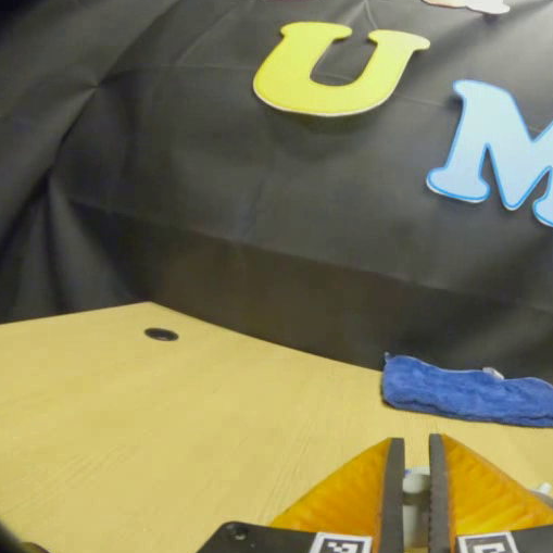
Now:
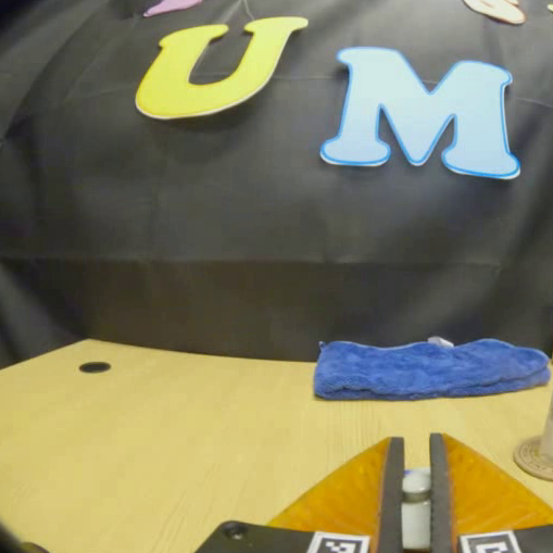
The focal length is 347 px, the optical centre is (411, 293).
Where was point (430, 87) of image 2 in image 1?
[533, 135]
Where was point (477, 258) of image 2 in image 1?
[543, 303]
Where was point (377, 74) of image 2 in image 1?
[488, 112]
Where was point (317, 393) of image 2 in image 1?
[387, 401]
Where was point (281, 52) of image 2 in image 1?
[403, 70]
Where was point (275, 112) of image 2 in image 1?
[388, 128]
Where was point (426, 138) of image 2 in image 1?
[522, 185]
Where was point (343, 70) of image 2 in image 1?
[457, 101]
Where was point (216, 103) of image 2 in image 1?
[337, 107]
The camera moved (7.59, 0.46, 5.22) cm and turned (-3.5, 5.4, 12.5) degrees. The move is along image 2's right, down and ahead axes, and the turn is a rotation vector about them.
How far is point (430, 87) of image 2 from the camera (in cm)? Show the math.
Match in image 1: (533, 135)
Lens distortion: too large to triangulate
Depth by eye ≈ 62.0 cm
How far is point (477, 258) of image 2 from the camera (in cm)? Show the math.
Match in image 1: (543, 303)
Lens distortion: too large to triangulate
Depth by eye ≈ 63.2 cm
